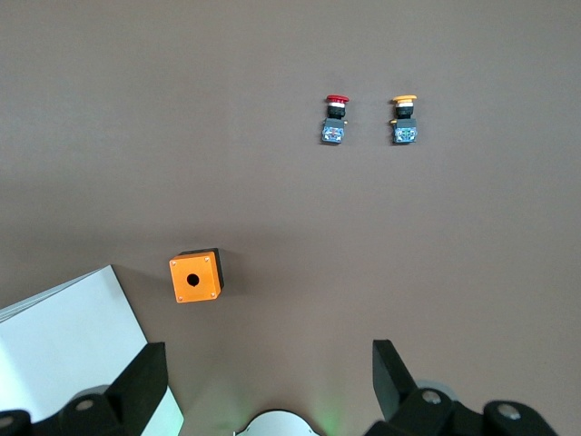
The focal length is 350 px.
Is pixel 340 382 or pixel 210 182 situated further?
pixel 340 382

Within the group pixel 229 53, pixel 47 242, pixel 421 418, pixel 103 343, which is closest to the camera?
pixel 421 418

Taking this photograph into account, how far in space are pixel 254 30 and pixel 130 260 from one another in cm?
47.3

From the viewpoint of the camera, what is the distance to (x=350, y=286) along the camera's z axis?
0.660 meters

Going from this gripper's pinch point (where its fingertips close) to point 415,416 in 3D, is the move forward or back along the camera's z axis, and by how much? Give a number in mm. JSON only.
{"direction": "back", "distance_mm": 68}

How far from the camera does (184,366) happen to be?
2.284ft

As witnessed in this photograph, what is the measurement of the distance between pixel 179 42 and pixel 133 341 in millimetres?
541

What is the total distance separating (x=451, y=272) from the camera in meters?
0.649

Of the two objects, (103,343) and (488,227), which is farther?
(488,227)

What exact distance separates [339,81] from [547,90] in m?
0.355

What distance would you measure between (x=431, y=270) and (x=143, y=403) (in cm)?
61.0

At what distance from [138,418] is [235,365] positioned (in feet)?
2.008

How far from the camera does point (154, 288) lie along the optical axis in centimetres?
67.2

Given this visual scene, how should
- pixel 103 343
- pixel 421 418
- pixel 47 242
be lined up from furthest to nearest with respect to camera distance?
pixel 47 242 → pixel 103 343 → pixel 421 418

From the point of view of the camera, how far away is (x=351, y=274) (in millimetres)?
656

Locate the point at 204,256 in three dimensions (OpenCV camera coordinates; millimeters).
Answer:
(-149, 63, 595)

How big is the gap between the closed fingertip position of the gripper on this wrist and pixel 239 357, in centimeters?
57.5

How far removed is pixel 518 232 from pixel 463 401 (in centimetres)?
34.9

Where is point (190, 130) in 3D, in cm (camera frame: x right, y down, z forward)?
(-18.2, -15.9, 62.5)

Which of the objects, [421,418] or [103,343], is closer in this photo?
[421,418]

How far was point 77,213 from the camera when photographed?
65.5 cm

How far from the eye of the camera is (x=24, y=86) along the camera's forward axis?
0.622 metres

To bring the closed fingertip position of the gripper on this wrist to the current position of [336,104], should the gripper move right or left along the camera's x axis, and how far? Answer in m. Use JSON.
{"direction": "right", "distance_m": 0.084}

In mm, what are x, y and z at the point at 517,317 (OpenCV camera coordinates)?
(426, 185, 658)

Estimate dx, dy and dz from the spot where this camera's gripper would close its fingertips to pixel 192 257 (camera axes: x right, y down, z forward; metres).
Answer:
(-0.158, 0.005, 0.433)

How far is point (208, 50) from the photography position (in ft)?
1.978

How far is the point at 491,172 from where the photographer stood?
2.029 ft
